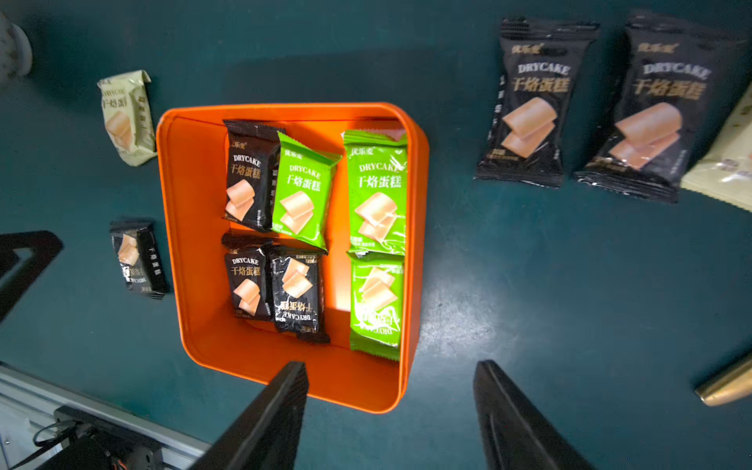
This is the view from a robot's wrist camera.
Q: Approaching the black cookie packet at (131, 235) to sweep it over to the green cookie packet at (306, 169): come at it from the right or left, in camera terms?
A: Left.
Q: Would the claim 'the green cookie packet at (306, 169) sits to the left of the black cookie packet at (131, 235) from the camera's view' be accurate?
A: No.
